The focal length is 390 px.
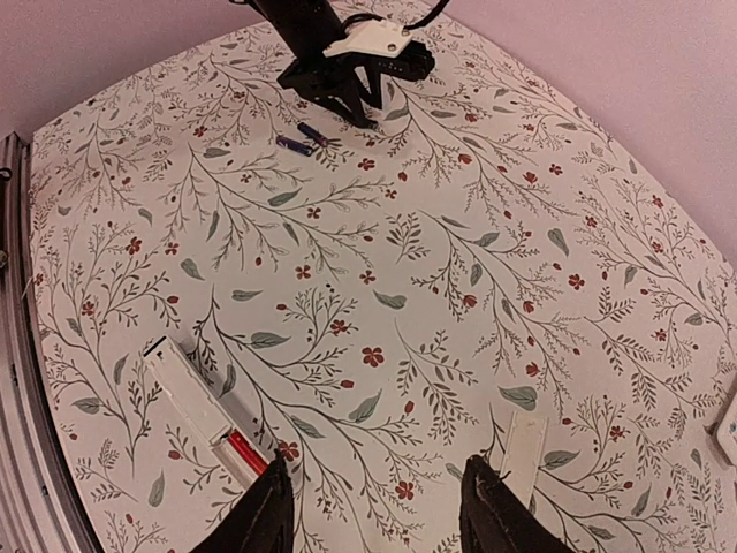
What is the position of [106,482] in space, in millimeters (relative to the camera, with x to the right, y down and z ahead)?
(-212, 168, 236)

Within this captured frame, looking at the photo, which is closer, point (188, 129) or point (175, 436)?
point (175, 436)

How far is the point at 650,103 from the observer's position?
0.373 m

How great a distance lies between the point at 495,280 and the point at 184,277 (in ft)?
0.901

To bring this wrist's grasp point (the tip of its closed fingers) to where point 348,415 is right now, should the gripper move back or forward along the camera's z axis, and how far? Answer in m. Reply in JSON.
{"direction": "forward", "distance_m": 0.182}

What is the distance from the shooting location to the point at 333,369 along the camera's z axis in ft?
0.956

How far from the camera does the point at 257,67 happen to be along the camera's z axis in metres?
0.481

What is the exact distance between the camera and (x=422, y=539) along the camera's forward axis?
232mm

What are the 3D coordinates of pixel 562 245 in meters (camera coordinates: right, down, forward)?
(0.186, -0.027, 0.349)

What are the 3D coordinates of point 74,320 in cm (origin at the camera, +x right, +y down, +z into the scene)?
(-28.2, 4.5, 29.9)

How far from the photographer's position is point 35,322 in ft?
0.972

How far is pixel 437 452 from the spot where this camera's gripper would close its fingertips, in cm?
19.2

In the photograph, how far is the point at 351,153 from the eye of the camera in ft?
1.302

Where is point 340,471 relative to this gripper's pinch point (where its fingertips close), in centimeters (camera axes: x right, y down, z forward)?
(-2.3, 8.9, 16.2)

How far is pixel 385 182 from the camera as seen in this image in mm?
379

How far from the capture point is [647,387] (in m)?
0.282

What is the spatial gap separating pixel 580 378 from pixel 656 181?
12.00 inches

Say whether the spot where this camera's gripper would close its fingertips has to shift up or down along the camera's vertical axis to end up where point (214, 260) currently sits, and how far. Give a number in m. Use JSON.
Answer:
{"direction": "up", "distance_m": 0.064}

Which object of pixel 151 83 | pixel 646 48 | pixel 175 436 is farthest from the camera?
pixel 151 83

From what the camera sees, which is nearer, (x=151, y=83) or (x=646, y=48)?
(x=646, y=48)

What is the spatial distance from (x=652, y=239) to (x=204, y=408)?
1.526 ft

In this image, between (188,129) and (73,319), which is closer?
(73,319)

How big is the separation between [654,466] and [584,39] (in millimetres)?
500

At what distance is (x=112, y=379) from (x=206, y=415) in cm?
10.9

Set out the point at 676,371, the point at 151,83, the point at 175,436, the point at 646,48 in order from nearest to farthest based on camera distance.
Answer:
the point at 175,436 → the point at 676,371 → the point at 646,48 → the point at 151,83

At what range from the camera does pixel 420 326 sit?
309mm

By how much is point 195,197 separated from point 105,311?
0.475 ft
